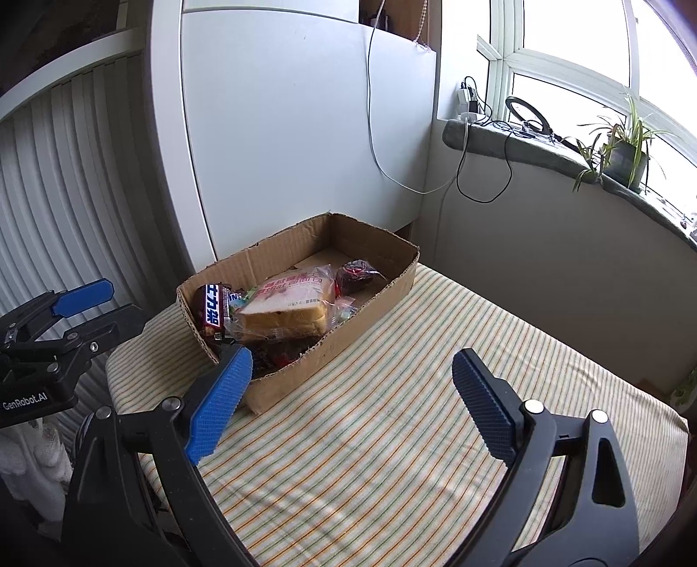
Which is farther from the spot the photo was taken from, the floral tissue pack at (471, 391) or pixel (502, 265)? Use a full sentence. I can't find the floral tissue pack in this picture.
Is a windowsill in the frame? Reply YES or NO. YES.
Find the real distance, not the image one, between pixel (340, 59) and the white wall panel at (304, 144). Use millimetres. Use a full sentence. Pixel (340, 59) and the white wall panel at (304, 144) sit about 168 millimetres from each other.
From the small dark wrapped snack at (357, 272), how far is pixel (152, 367) in millimetres? Use a full sentence. The estimated distance from pixel (152, 367) to the small dark wrapped snack at (357, 272) is 277 millimetres.
